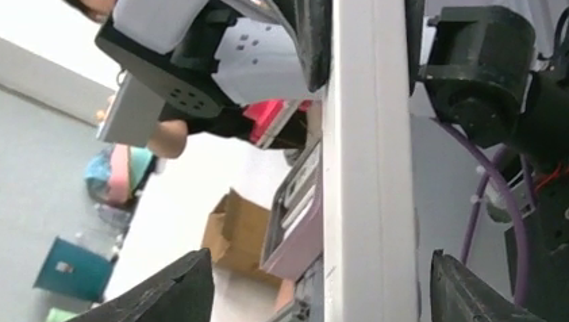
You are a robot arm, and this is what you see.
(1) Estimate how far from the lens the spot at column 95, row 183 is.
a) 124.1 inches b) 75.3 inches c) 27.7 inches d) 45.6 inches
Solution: a)
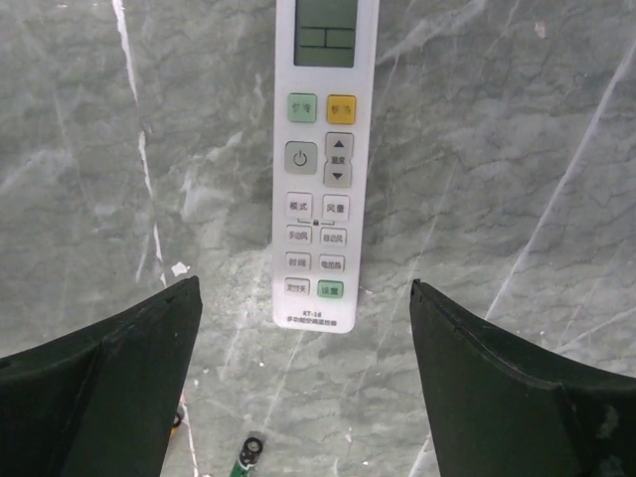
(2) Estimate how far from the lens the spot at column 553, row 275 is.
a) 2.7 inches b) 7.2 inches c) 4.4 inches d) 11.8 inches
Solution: b)
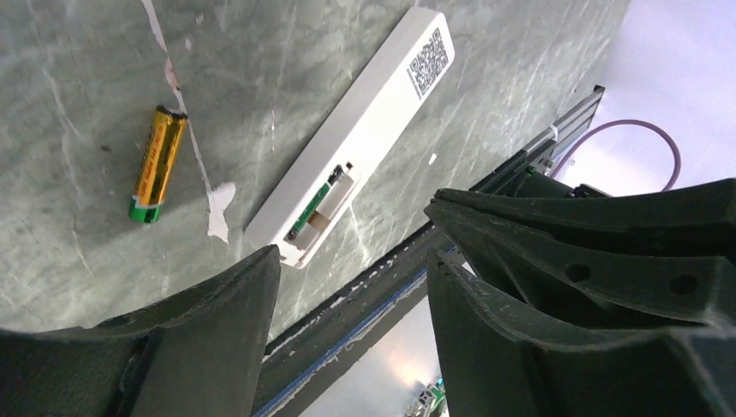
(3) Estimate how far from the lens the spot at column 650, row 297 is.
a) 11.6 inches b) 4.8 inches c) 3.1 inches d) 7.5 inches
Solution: b)
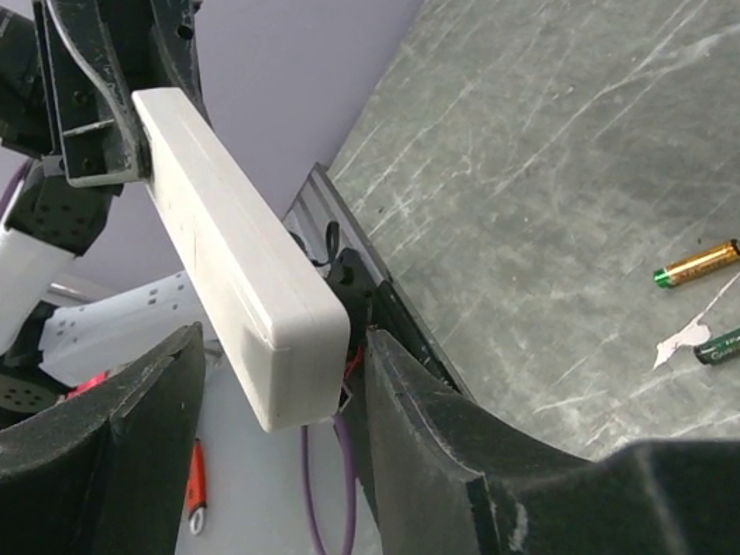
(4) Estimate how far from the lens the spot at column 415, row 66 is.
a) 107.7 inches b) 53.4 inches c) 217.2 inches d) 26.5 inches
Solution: d)
